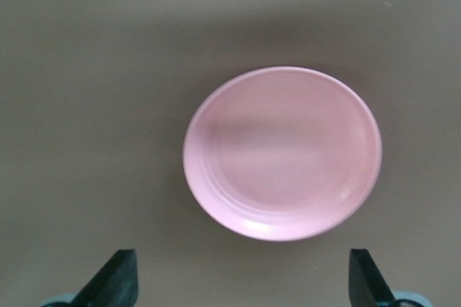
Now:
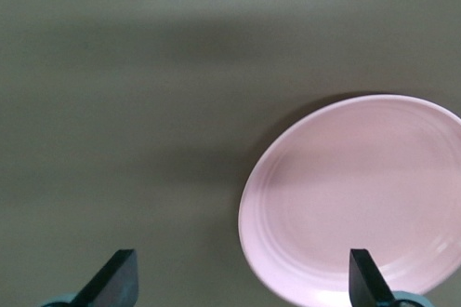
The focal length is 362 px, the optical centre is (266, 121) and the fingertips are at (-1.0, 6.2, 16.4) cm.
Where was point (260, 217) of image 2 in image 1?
[204, 163]
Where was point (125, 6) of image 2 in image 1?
[96, 2]
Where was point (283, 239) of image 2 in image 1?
[224, 181]
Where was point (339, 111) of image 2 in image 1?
[254, 79]
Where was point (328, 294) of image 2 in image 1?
[261, 225]
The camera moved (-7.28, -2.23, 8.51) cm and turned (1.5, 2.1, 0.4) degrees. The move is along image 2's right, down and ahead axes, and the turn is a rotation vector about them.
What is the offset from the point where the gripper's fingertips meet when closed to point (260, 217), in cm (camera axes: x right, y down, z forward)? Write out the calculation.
In image 1: (204, 163)
Lens distortion: small
Without the rotation = (204, 163) rotated by (-1.5, -2.1, -0.4) degrees = (190, 173)
Shift in x = 190 - 260 = -70 px
Pixels from centre = 190 - 266 = -76 px
Depth = (focal length * move right - pixels from centre * move ahead) / shift = (362 * (-7.28) - (-76) * 8.51) / (-70) = (-2635.36 - (-646.76)) / (-70) = -1988.6 / (-70) = 28.4 cm
Right of the camera = (x - centre x) * depth / focal length = (260 - 266) * 28.4 / 362 = -0.5 cm
Down from the camera = (y - centre y) * depth / focal length = (217 - 121) * 28.4 / 362 = 7.5 cm
Offset = (right, down, depth) - fingertips = (-0.5, 7.5, 28.4) - (-1.0, 6.2, 16.4) = (0.5, 1.3, 12.0) cm
Would the fingertips close on that exact spot? no
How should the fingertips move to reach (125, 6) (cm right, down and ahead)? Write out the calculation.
In image 1: (96, 2)
Lens distortion: small
Without the rotation = (96, 2) rotated by (-1.5, -2.1, -0.4) degrees = (80, 12)
Shift in x = 80 - 125 = -45 px
Pixels from centre = 80 - 266 = -186 px
Depth = (focal length * move right - pixels from centre * move ahead) / shift = (362 * (-7.28) - (-186) * 8.51) / (-45) = (-2635.36 - (-1582.86)) / (-45) = -1052.5 / (-45) = 23.4 cm
Right of the camera = (x - centre x) * depth / focal length = (125 - 266) * 23.4 / 362 = -9.1 cm
Down from the camera = (y - centre y) * depth / focal length = (6 - 121) * 23.4 / 362 = -7.4 cm
Offset = (right, down, depth) - fingertips = (-9.1, -7.4, 23.4) - (-1.0, 6.2, 16.4) = (-8.1, -13.6, 7.0) cm
Would the fingertips close on that exact spot? no
